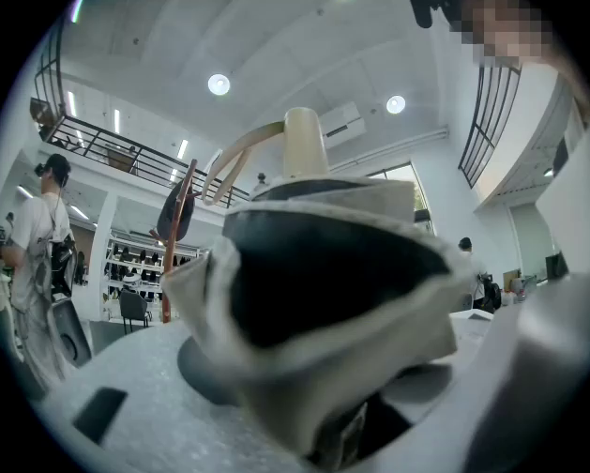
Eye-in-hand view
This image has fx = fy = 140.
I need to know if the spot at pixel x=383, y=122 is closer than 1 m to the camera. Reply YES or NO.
NO
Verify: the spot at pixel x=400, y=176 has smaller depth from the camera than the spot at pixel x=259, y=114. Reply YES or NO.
NO
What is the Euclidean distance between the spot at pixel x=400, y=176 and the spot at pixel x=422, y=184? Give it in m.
0.74
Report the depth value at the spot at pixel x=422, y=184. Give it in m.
3.13
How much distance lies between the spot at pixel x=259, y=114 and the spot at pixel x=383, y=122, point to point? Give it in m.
3.56
